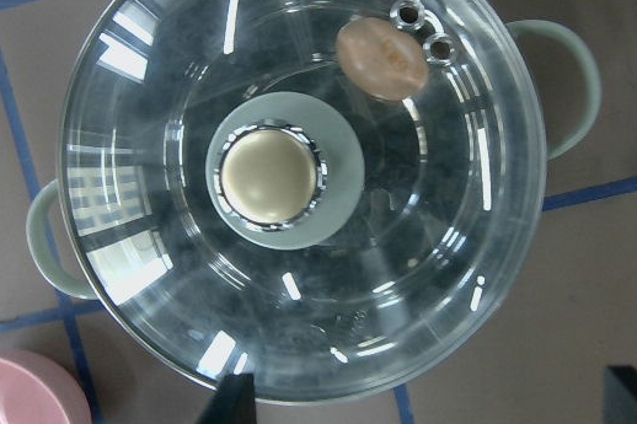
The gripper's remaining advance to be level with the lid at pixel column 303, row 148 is 2.2 inches.
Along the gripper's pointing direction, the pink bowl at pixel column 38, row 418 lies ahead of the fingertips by 10.2 inches.
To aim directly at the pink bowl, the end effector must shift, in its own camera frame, down.
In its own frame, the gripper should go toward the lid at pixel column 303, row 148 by 1.6 inches left and 2.5 inches up.
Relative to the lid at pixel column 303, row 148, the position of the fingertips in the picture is lower.
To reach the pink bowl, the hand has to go left.
